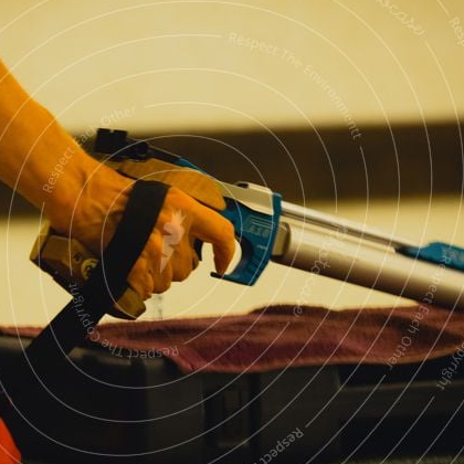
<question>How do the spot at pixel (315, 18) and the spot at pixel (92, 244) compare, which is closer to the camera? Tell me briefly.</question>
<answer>The nearer one is the spot at pixel (92, 244).</answer>
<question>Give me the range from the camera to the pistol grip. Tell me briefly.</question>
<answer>Estimated at 1.29 m.</answer>
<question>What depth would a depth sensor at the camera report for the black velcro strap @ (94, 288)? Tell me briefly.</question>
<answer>That's 1.29 m.</answer>
